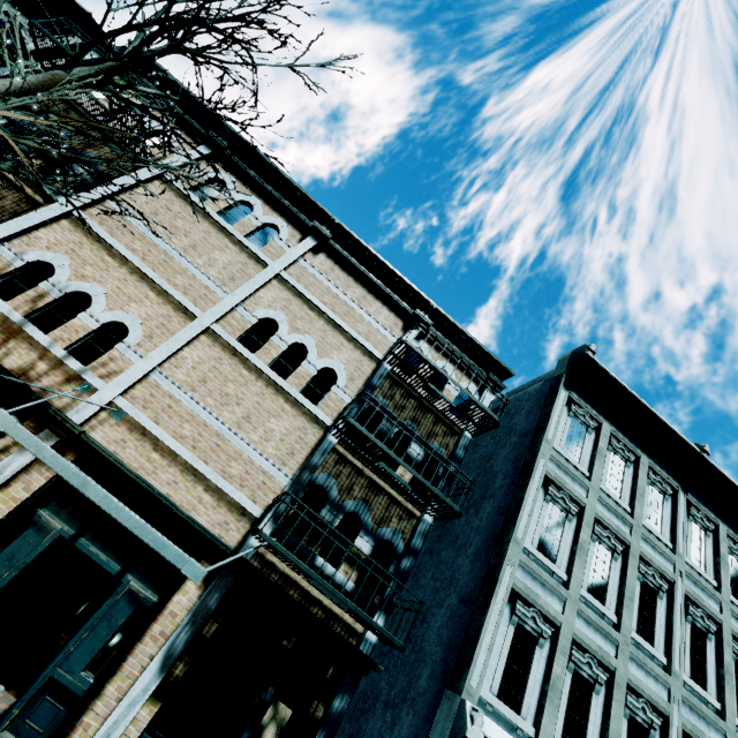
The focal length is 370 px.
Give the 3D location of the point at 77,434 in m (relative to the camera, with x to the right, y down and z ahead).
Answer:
(-5.18, 1.16, 6.56)

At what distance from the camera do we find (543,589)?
8.20m

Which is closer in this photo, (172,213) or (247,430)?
(247,430)

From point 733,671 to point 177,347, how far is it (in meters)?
16.1

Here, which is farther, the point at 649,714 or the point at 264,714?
the point at 649,714

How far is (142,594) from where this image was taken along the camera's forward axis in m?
6.35

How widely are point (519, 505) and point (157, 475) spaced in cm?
800

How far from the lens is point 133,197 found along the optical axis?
30.5 ft

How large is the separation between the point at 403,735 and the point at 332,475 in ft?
16.6

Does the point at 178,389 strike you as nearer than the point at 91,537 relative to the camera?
No

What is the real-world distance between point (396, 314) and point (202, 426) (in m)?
6.27

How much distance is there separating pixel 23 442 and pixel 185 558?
2220mm

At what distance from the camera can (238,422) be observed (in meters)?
8.05

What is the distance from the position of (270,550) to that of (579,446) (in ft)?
29.2

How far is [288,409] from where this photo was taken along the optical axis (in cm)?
863

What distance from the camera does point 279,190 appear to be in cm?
1140

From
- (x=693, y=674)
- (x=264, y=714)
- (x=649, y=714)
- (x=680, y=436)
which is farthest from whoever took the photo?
(x=680, y=436)

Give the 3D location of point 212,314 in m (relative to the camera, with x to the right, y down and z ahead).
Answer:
(-3.68, -1.29, 8.69)

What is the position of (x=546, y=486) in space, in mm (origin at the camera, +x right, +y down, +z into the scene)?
(4621, 3055, 9633)

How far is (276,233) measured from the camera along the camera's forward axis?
10.9 m

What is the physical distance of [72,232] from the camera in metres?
8.30

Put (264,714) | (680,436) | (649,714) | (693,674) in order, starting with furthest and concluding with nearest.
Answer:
(680,436) > (693,674) > (649,714) > (264,714)

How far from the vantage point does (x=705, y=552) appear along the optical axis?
36.3ft
